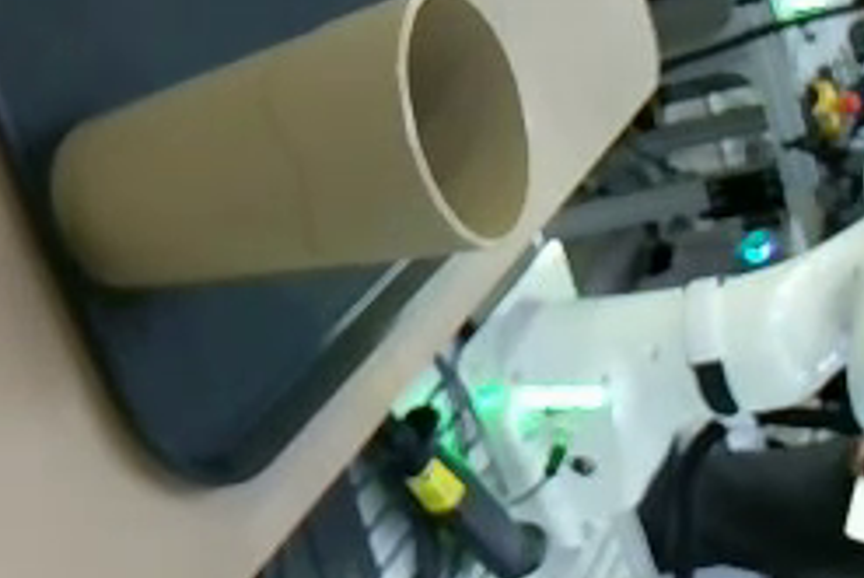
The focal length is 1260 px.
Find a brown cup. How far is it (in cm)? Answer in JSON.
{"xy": [299, 162], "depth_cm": 37.0}
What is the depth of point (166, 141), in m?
0.395
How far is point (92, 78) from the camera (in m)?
0.447
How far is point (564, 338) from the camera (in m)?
1.114
